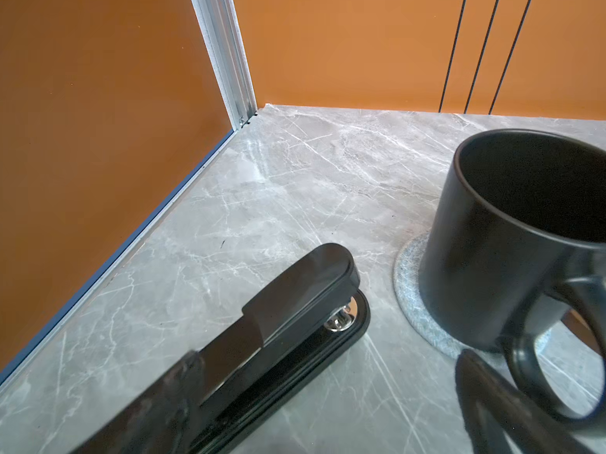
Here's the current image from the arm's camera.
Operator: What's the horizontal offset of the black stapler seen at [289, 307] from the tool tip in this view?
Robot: Estimate: 0.019 m to the left.
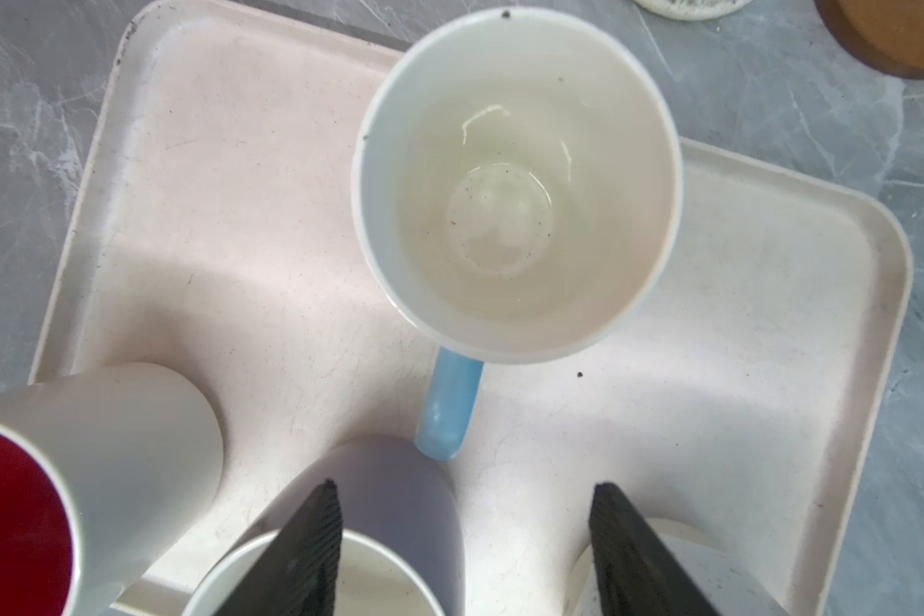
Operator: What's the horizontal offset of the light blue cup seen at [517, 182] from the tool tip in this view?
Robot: Estimate: 0.024 m to the right.
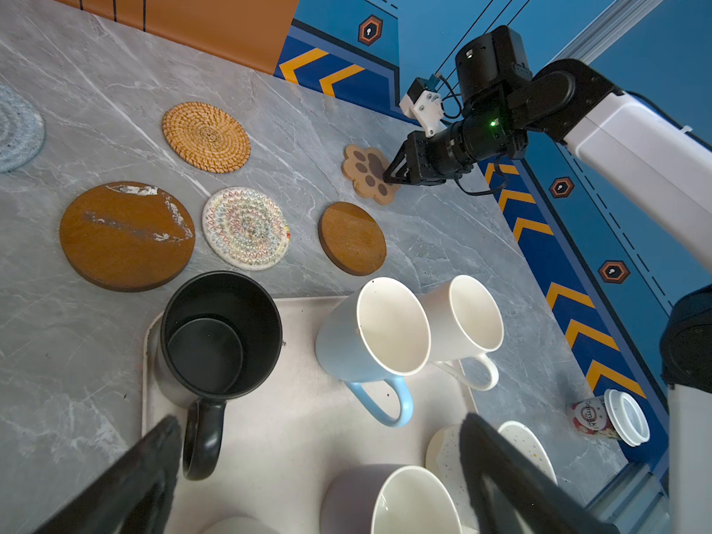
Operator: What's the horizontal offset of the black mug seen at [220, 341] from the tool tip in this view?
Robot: Estimate: 0.095 m to the left.
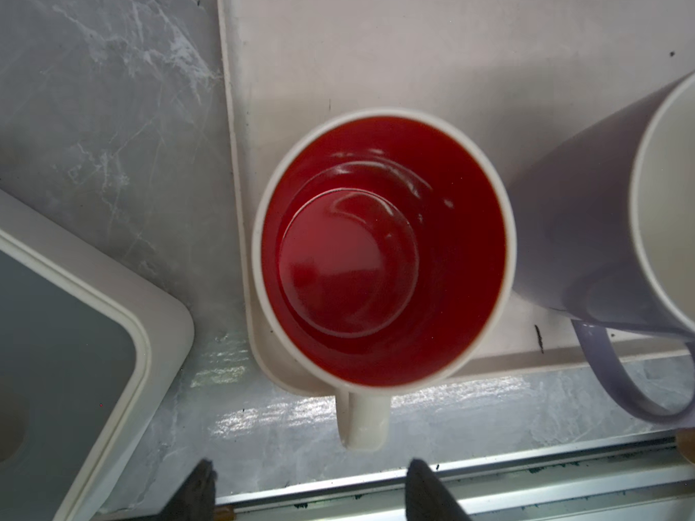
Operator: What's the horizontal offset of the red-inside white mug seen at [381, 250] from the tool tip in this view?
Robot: Estimate: 0.037 m to the right.
